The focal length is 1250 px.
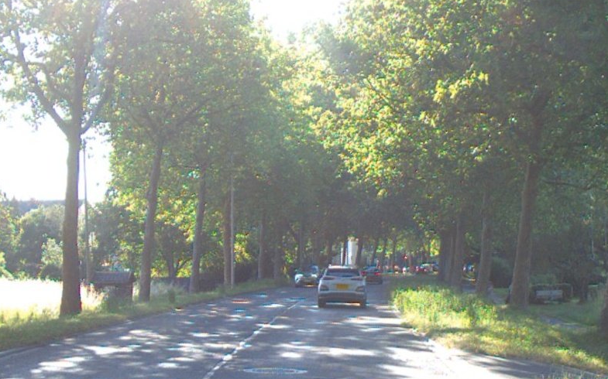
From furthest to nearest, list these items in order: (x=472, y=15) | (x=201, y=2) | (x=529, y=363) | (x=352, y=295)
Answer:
(x=352, y=295) → (x=201, y=2) → (x=472, y=15) → (x=529, y=363)

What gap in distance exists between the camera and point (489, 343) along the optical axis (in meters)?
24.2

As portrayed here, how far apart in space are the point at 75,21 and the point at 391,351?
15444 mm

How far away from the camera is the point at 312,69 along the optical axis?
41.2 m

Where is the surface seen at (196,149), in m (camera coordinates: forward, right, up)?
(58.99, -5.02, 1.78)

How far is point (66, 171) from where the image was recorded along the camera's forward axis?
1466 inches

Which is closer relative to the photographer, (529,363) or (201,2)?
(529,363)

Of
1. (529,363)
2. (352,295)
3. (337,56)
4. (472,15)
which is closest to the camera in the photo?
(529,363)

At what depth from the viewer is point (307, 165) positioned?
74665mm

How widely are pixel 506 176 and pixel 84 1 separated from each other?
22.3m

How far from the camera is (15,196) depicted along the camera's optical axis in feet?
133

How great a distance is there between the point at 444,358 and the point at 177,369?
187 inches

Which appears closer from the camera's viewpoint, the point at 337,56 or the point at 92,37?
the point at 92,37

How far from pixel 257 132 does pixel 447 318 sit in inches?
1326

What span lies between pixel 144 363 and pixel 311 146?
53462 millimetres

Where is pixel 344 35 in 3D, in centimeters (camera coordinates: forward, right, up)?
(3888, 126, 452)

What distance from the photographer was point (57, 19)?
32.6m

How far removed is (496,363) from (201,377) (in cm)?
514

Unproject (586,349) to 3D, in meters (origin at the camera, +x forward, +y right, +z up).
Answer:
(24.50, 5.61, -3.02)

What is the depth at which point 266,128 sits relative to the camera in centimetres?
6038

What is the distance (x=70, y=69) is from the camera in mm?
40278

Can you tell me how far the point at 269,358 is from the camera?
20.7 m

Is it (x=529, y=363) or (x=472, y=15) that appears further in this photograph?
(x=472, y=15)
